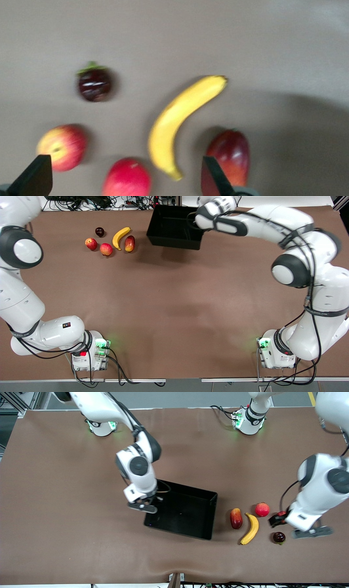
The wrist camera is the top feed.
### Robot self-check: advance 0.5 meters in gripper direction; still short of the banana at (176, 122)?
No.

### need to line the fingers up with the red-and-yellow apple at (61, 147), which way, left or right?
Left.

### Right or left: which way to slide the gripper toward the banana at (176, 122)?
Right.

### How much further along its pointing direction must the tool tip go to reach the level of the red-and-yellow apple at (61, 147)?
Roughly 0.228 meters.

